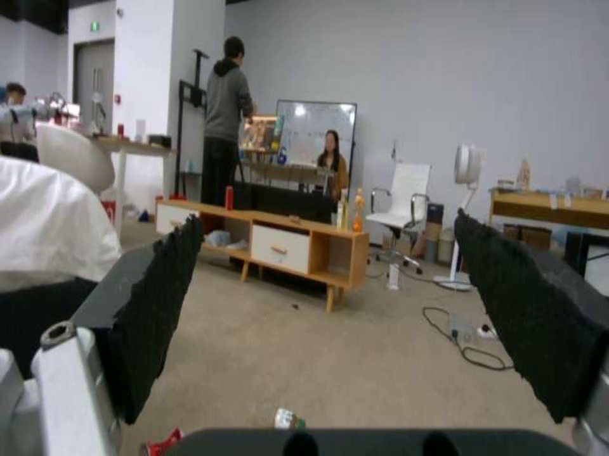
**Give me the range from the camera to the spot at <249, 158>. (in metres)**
approx. 3.62 metres

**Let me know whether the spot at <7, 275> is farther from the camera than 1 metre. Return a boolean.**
false

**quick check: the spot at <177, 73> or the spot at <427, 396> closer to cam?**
the spot at <427, 396>

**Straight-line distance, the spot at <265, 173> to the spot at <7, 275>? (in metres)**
approx. 2.96 metres

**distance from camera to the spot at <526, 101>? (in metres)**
approx. 3.80 metres

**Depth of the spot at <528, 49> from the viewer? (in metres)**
approx. 3.78 metres

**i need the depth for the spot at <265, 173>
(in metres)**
approx. 3.58 metres

